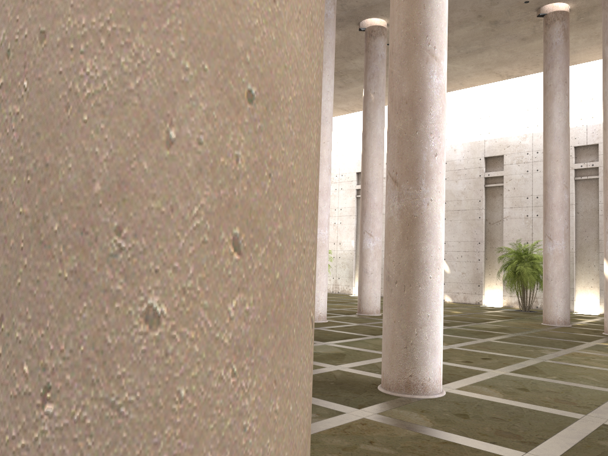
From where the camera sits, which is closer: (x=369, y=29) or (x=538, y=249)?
(x=369, y=29)

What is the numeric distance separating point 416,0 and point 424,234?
3126mm

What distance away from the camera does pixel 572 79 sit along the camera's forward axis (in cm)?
2380

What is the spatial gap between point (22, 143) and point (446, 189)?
91.9ft

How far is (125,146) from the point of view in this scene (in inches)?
32.1

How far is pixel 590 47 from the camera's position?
20512mm

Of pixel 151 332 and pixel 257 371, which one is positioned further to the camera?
pixel 257 371

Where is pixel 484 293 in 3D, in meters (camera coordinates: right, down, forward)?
(8.93, 3.21, 26.01)

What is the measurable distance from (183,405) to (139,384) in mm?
78

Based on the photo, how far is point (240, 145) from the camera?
90 cm

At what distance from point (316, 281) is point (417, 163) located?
8.86m

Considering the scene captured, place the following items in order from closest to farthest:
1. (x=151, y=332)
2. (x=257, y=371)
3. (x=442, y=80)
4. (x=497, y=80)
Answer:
(x=151, y=332) < (x=257, y=371) < (x=442, y=80) < (x=497, y=80)

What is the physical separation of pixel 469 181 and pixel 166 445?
27515mm

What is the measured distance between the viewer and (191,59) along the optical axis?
86 cm

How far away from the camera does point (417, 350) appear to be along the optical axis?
21.9ft

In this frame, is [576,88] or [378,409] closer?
[378,409]

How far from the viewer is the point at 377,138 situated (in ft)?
60.9

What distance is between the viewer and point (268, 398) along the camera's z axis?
3.05 ft

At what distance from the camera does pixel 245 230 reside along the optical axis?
2.95 feet

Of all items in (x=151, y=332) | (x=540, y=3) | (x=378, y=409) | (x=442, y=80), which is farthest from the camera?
(x=540, y=3)

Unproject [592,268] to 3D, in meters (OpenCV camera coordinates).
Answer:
(12.51, 1.76, 22.85)

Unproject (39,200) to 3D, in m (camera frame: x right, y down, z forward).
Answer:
(-0.40, -0.04, 0.80)

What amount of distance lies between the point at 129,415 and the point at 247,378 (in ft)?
0.65
